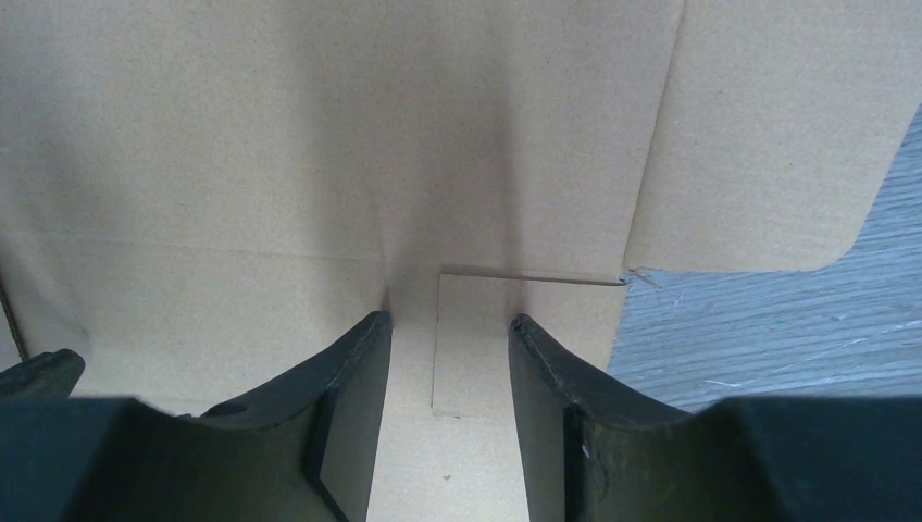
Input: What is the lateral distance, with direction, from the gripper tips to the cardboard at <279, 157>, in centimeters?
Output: 4.7cm left.
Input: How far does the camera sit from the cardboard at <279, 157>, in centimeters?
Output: About 13.4cm.
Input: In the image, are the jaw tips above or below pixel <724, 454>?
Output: Above.
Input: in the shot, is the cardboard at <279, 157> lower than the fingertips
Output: No.
